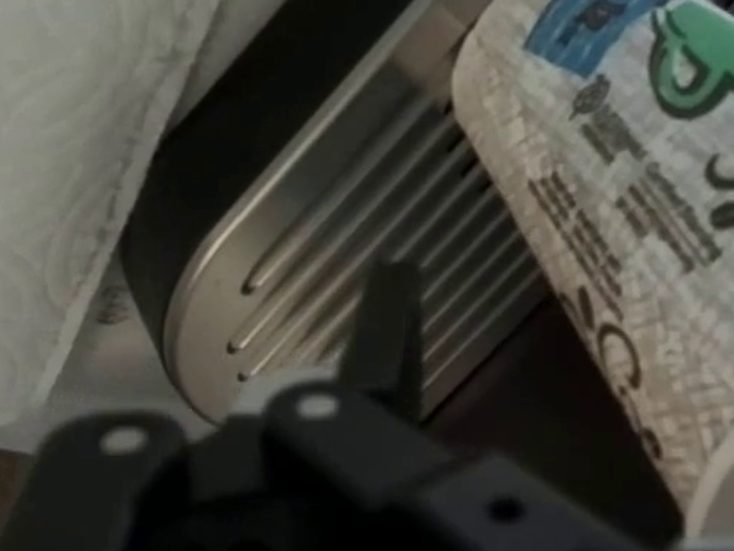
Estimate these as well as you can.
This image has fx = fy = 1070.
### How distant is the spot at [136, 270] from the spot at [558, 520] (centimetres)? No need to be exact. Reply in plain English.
Measured point to point, the spot at [558, 520] and the spot at [136, 270] are 20cm apart.

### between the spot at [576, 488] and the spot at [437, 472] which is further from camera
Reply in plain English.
Of the spot at [576, 488] and the spot at [437, 472], the one farther from the camera is the spot at [576, 488].

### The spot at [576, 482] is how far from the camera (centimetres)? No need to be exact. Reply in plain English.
The estimated depth of the spot at [576, 482] from the camera is 30cm.

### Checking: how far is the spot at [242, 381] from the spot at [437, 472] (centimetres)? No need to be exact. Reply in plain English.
distance from the spot at [242, 381] to the spot at [437, 472] is roughly 19cm

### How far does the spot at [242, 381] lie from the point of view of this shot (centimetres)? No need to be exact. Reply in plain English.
The estimated depth of the spot at [242, 381] from the camera is 29cm.

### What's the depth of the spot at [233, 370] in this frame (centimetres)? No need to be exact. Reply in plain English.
The camera sees the spot at [233, 370] at a depth of 28cm.

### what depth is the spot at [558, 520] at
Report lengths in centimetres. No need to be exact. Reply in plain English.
The distance between the lens and the spot at [558, 520] is 9cm.

